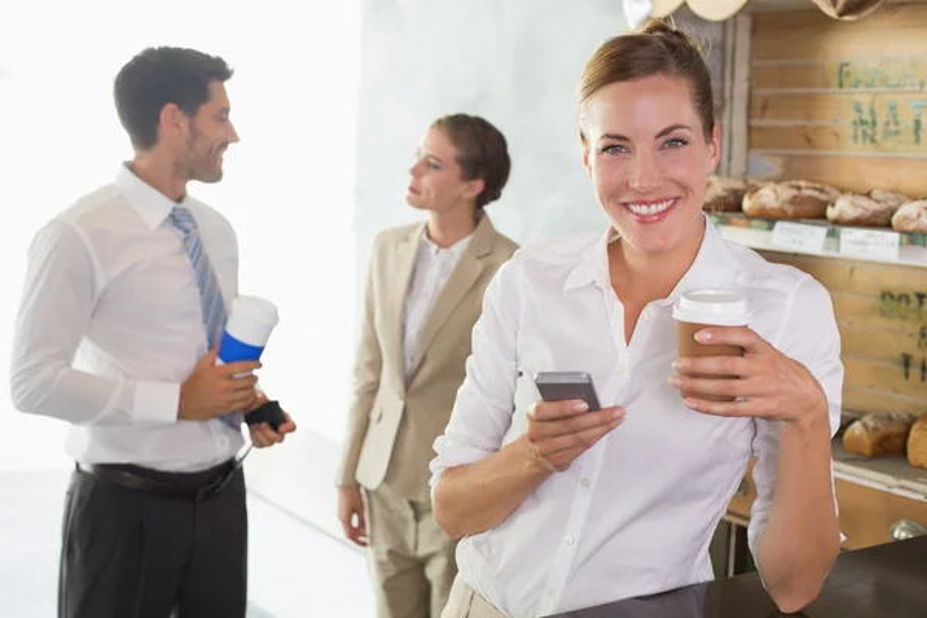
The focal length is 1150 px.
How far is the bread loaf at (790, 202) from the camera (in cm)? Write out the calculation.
Endpoints: (742, 199), (834, 199)
True size ≈ 22.3 cm
Apparent size = 834 − 742 = 92 px
Depth = focal length × true size / apparent size = 1150 × 22.3 / 92 = 278.8 cm
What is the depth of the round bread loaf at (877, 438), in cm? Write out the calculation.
Endpoints: (842, 435), (908, 435)
True size ≈ 15.8 cm
Apparent size = 908 − 842 = 66 px
Depth = focal length × true size / apparent size = 1150 × 15.8 / 66 = 275.3 cm
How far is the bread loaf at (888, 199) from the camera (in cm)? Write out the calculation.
Endpoints: (867, 194), (910, 199)
True size ≈ 10.0 cm
Apparent size = √((910 − 867)² + (199 − 194)²) = 43 px
Depth = focal length × true size / apparent size = 1150 × 10.0 / 43 = 267.4 cm
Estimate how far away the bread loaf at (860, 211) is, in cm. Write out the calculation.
Endpoints: (827, 206), (896, 209)
True size ≈ 15.7 cm
Apparent size = √((896 − 827)² + (209 − 206)²) = 69 px
Depth = focal length × true size / apparent size = 1150 × 15.7 / 69 = 261.7 cm
